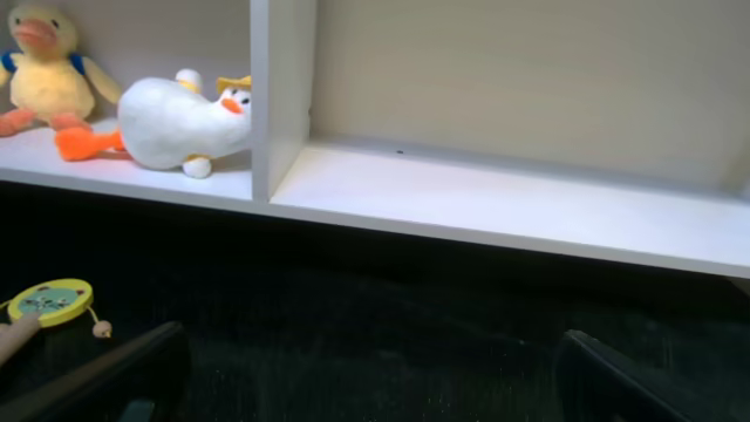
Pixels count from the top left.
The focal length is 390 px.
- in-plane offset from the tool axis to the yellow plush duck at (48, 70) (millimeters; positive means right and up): (-318, +24)
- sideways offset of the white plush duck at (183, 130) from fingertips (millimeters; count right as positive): -157
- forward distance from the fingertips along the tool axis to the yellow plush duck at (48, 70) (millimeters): 312
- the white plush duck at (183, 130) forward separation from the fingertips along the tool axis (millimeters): 229
